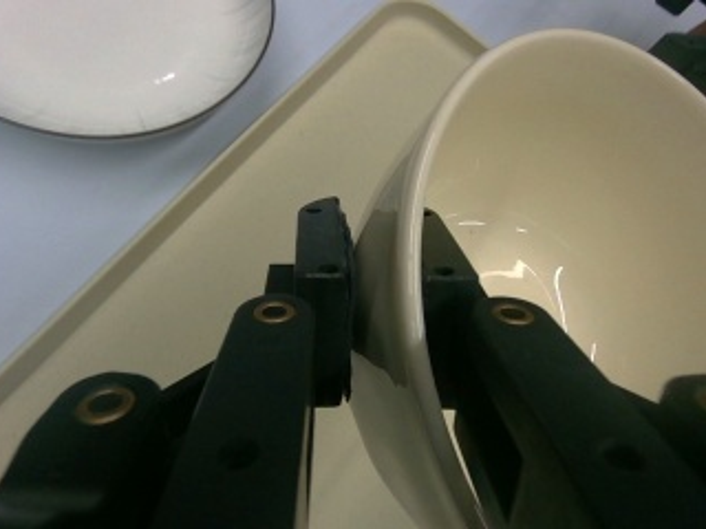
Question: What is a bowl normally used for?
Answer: Holding food

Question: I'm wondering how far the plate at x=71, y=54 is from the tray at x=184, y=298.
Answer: I'd say 14.9 cm.

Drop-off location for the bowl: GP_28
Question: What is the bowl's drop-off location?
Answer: GP_28

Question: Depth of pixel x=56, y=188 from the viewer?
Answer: The camera is 22.9 cm from pixel x=56, y=188.

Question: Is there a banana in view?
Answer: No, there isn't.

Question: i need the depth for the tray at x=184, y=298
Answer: Looks like 22.7 cm.

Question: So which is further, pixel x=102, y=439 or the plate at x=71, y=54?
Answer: The plate at x=71, y=54, I'd say.

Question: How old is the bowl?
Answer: The photo can't show how old the bowl is.

